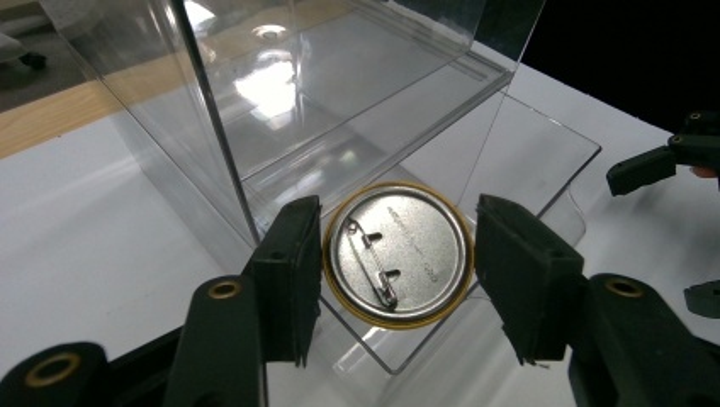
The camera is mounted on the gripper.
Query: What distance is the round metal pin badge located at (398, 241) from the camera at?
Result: around 9.2 centimetres
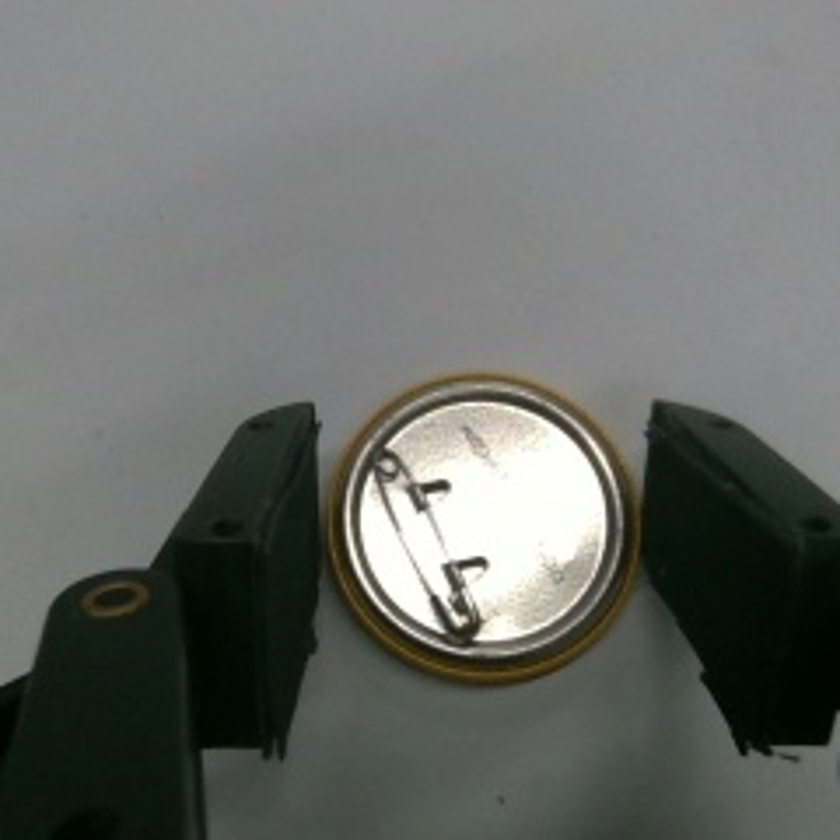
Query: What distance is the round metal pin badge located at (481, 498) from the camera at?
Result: around 10.9 centimetres
